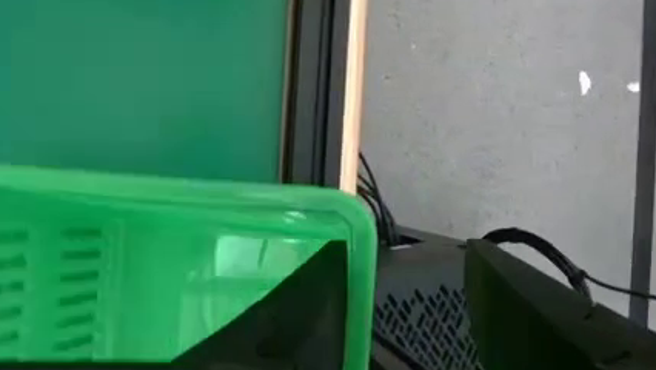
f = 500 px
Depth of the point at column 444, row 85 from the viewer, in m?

1.157 m

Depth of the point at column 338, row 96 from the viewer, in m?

0.211 m

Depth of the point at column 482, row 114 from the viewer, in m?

1.183 m

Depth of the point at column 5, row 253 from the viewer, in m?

0.142 m

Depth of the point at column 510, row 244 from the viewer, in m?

1.065 m

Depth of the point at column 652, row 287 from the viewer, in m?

1.336 m

